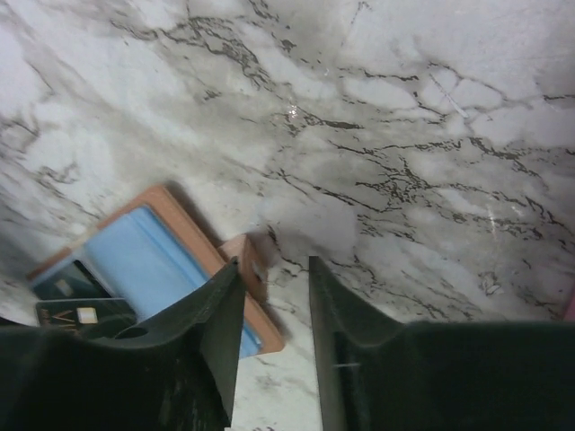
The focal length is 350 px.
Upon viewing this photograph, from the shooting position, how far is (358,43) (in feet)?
0.37

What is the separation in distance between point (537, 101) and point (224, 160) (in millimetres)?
112

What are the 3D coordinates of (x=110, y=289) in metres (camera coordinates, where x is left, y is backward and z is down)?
(0.103, -0.199, 0.041)

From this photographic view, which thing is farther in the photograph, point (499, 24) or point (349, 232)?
point (349, 232)

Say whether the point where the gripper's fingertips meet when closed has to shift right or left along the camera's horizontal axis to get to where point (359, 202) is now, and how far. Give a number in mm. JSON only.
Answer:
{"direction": "right", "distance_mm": 33}

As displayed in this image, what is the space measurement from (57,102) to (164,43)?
7.0 centimetres

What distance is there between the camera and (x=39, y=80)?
0.527ft

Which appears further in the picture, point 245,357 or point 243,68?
point 245,357

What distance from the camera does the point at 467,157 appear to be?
117mm

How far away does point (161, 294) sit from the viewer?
0.18 m

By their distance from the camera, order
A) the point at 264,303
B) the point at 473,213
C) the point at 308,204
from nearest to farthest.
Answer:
the point at 473,213, the point at 308,204, the point at 264,303

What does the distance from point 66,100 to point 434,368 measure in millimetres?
188

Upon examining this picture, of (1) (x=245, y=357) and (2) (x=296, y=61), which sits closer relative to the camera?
(2) (x=296, y=61)

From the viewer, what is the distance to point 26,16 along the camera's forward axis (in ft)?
0.48

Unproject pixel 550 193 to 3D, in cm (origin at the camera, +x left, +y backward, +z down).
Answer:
(-8.5, -11.4, -0.8)

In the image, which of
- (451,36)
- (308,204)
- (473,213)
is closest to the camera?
(451,36)

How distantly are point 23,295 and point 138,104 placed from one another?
209mm

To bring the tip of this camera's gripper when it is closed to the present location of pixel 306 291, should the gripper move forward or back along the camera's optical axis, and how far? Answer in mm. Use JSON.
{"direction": "forward", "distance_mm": 20}

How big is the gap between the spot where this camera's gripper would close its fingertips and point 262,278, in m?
0.03

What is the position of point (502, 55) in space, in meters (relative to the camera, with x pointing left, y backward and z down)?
(-0.062, -0.101, -0.047)

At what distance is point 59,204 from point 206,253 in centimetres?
10.1

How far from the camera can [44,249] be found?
225 mm

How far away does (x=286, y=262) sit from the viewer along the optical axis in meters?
0.17

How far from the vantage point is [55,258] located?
220 millimetres

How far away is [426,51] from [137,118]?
0.12m

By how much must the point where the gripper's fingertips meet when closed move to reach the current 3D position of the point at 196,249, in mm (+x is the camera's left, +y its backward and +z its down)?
(38, -16, -5)

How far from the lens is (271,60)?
12.3 centimetres
